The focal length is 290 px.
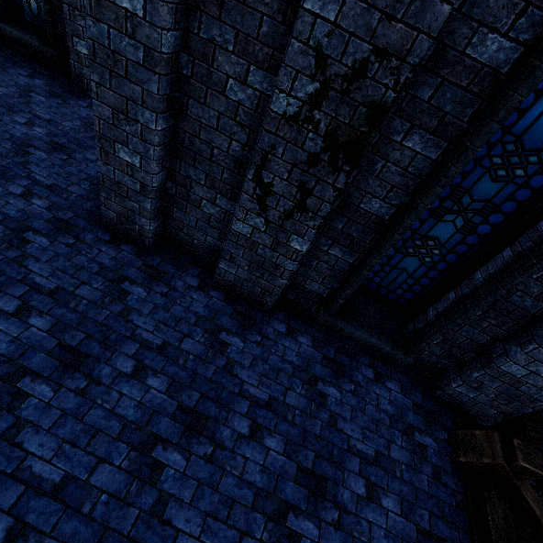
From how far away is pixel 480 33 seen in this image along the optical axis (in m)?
2.18

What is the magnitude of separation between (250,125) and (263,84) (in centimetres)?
41

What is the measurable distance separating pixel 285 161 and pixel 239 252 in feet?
4.66

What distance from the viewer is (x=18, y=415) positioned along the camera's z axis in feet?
9.07

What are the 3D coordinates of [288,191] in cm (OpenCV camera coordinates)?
(18, -87, 316)

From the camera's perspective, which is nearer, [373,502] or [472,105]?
[472,105]

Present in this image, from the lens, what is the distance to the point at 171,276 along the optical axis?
4.37 m

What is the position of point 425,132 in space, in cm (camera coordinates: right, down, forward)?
(141, -127, 268)

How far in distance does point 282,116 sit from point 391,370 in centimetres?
399

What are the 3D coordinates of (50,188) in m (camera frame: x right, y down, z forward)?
(-3.52, -1.33, 4.67)

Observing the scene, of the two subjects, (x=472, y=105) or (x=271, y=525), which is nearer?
(x=472, y=105)

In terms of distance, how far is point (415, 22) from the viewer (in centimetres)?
205

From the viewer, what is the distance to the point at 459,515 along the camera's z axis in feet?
11.7

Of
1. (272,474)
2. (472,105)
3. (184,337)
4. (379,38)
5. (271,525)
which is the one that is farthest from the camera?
(184,337)

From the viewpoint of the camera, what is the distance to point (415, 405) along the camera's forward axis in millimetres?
4362

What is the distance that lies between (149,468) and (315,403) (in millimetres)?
2028

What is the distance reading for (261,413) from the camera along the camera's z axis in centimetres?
354

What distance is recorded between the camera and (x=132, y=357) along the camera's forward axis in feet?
11.3

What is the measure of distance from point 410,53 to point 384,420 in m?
4.14

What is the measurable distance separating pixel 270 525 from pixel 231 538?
15.3 inches

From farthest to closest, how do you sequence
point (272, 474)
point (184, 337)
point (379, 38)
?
1. point (184, 337)
2. point (272, 474)
3. point (379, 38)

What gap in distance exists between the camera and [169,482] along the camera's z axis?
2.82 m

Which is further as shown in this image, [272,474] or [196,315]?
[196,315]
